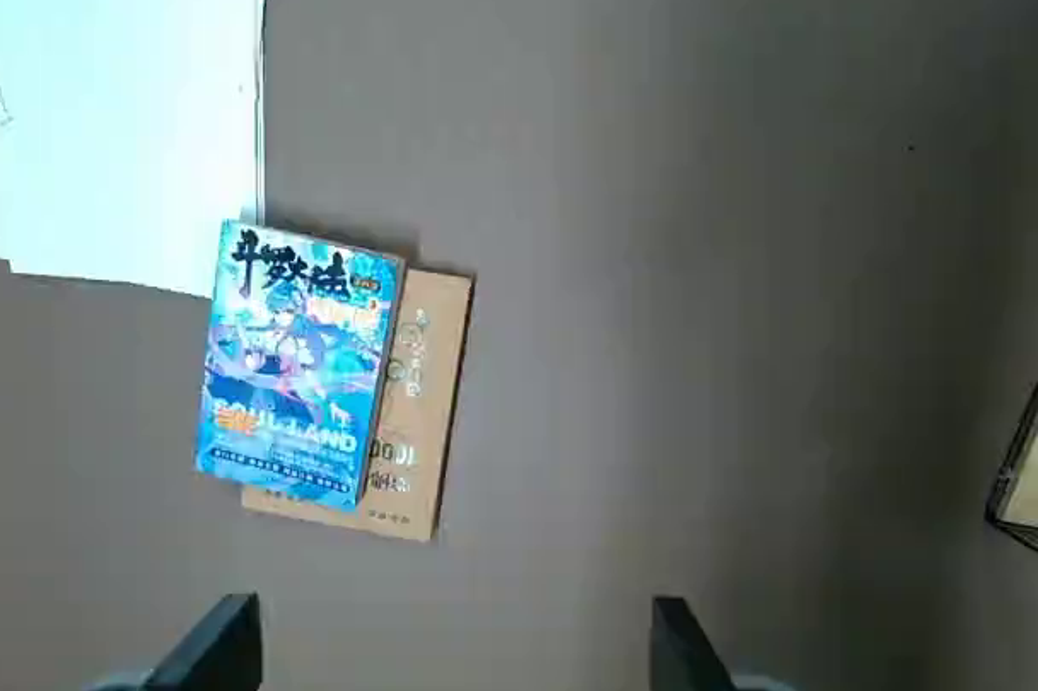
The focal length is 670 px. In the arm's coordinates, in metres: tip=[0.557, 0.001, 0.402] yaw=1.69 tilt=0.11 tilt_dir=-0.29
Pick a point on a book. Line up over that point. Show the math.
Book: at (304, 306)
Where the gripper would land: (513, 344)
Gap right in the image ≈ -0.162 m
Gap up in the image ≈ 0.035 m
Image right, in the arm's axes = (cos(yaw), sin(yaw)) = (cos(1.69), sin(1.69)) = (-0.119, 0.993)
Image up, in the arm's axes = (-sin(yaw), cos(yaw)) = (-0.993, -0.119)
Move = gap right · image right + gap up · image up = -0.162 · (-0.119, 0.993) + 0.035 · (-0.993, -0.119) = (-0.015, -0.165) m
Goal = tip + move = (0.557, 0.001) + (-0.015, -0.165) = (0.542, -0.164) m
Length of the move = √((-0.015)² + (-0.165)²) = 0.166 m
Lined up already (within 0.02 m)? 0.166 ≥ 0.02, so no
